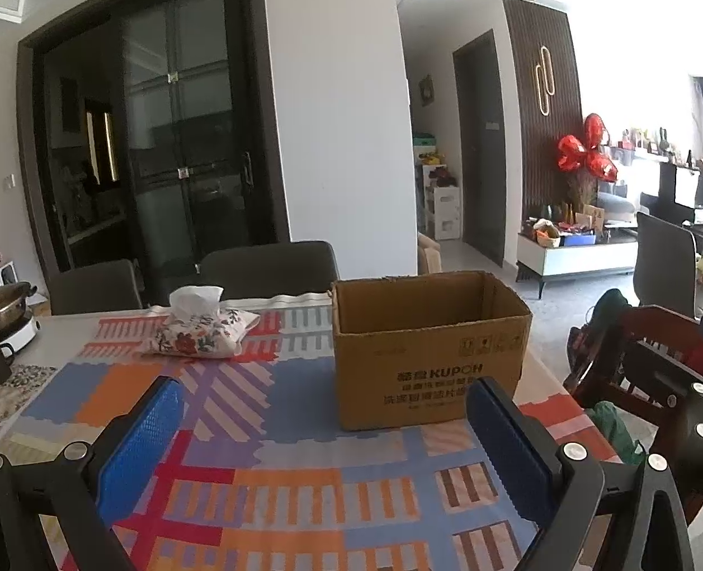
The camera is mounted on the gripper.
What distance is the open brown cardboard box at <427, 349> from the camera at? Answer in a sentence.

The camera sees the open brown cardboard box at <427, 349> at a depth of 36.4 cm.

What distance is the floral tissue pouch at <198, 329> from the camera at? Answer in a sentence.

The camera sees the floral tissue pouch at <198, 329> at a depth of 57.7 cm.

What distance is the spot at <511, 395> from the camera at? Answer in a sentence.

The camera sees the spot at <511, 395> at a depth of 40.4 cm.

What distance is the spot at <438, 165> from the camera at? Answer in a sentence.

The camera sees the spot at <438, 165> at a depth of 383.0 cm.

What distance is the spot at <463, 106> from the camera at? Answer in a sentence.

The camera sees the spot at <463, 106> at a depth of 311.9 cm.

What distance is the spot at <79, 167> from the camera at? Answer in a sentence.

The camera sees the spot at <79, 167> at a depth of 230.5 cm.

Compute the norm of the vector from the open brown cardboard box at <427, 349> to the floral tissue pouch at <198, 329>. Answer in a sentence.

The floral tissue pouch at <198, 329> lies at a distance from the open brown cardboard box at <427, 349> of about 41.8 cm.

Does the spot at <86, 350> lie farther from the camera than the spot at <309, 262>? Return a boolean.

False

